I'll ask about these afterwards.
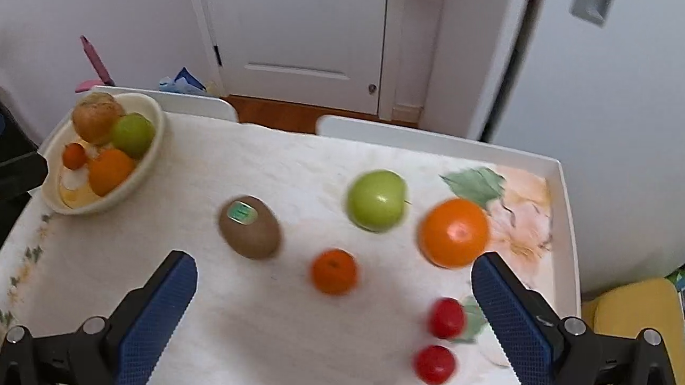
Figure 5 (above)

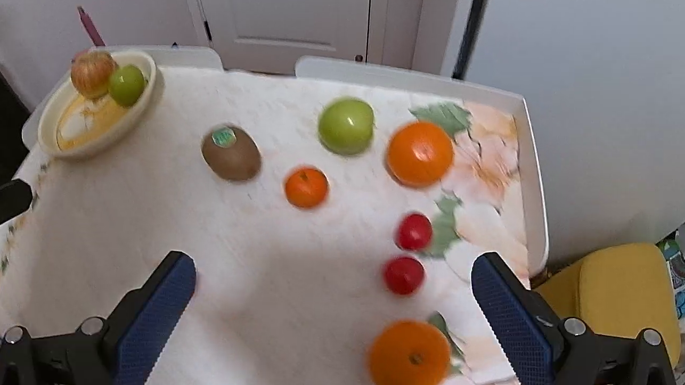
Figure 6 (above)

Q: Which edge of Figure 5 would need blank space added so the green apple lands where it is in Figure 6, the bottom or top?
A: bottom
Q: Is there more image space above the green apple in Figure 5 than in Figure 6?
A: yes
